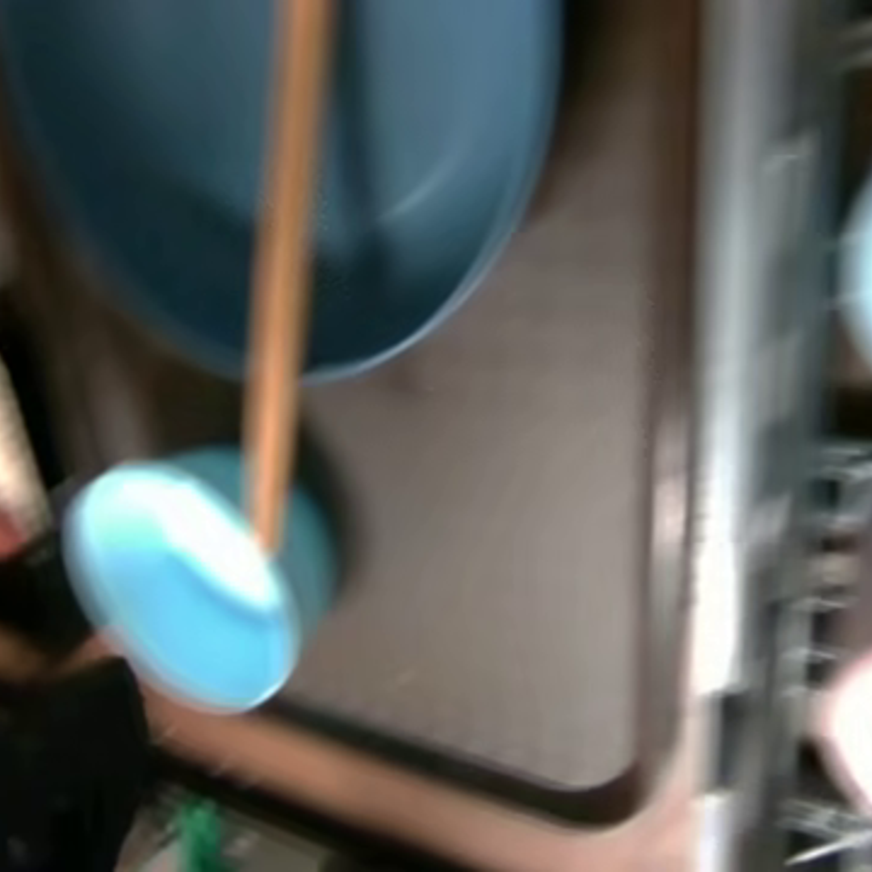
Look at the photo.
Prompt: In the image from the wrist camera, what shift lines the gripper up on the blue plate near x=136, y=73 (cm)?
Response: 13.7 to the left, 7.2 up

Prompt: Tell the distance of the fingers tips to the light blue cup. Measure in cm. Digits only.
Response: 33.5

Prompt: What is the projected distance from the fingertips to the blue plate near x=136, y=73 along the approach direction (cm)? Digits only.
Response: 24.3

